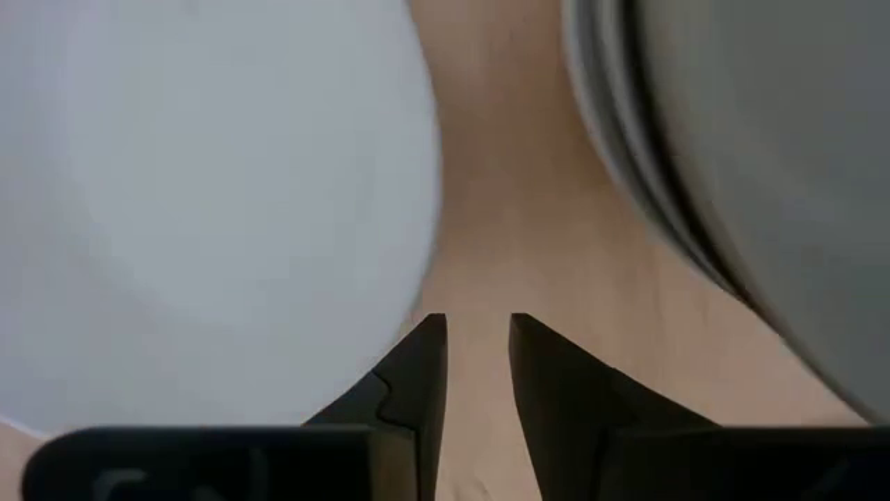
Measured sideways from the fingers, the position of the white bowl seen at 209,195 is 9.3cm left.
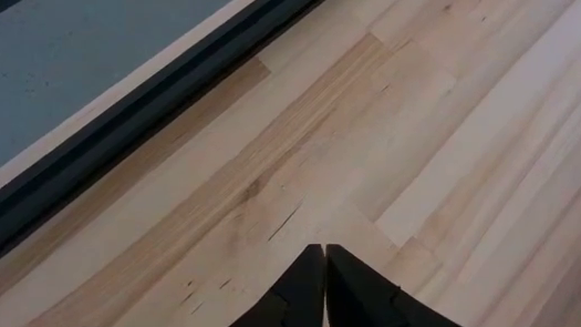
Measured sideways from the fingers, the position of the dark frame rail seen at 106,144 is 11.6cm left.
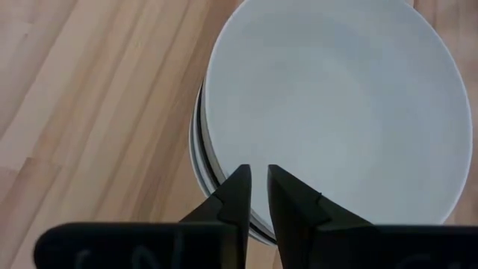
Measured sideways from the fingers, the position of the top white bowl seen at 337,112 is 5.6cm right.
